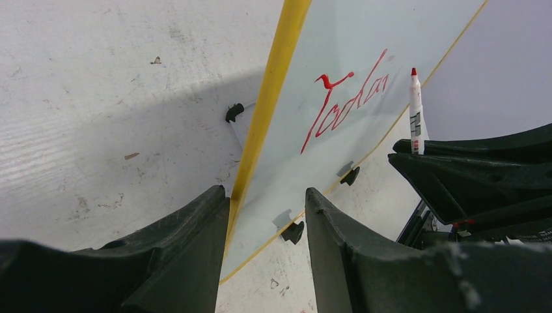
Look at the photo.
What is the distance that the fingertips are from the marker? I need it in inches. Number only.
=> 6.1
Determine the left-right offset of the whiteboard seen at 386,37 from the fingertips. I need it in inches. Number only. Use signs: + is right.
=> 2.5
How far in the gripper's pointing direction does the whiteboard seen at 386,37 lie beyond the fingertips? I need it in inches. Number only.
=> 2.4
